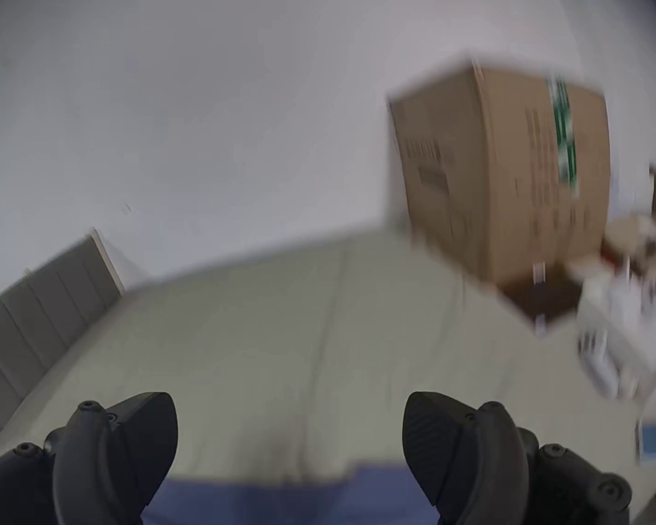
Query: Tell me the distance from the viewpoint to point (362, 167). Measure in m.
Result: 1.039
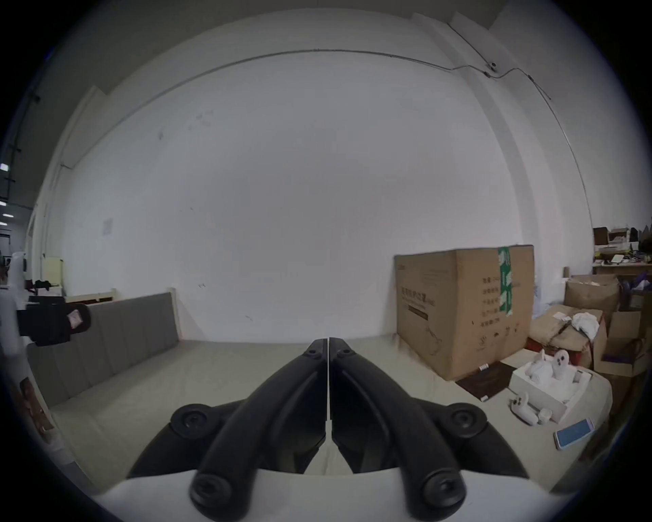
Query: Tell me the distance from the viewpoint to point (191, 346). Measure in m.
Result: 0.976
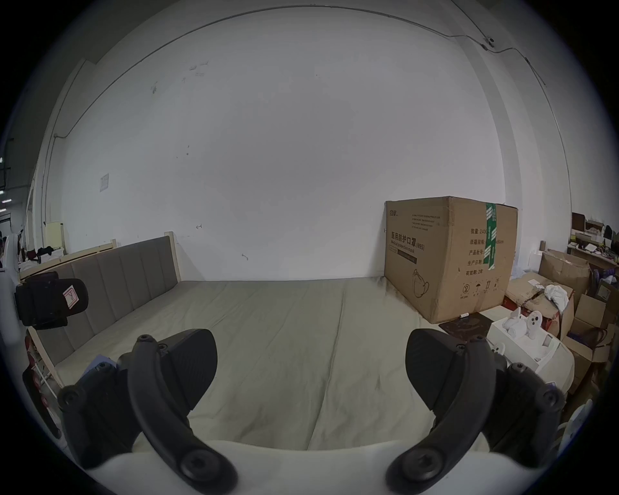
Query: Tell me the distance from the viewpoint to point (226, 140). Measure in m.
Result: 1.017
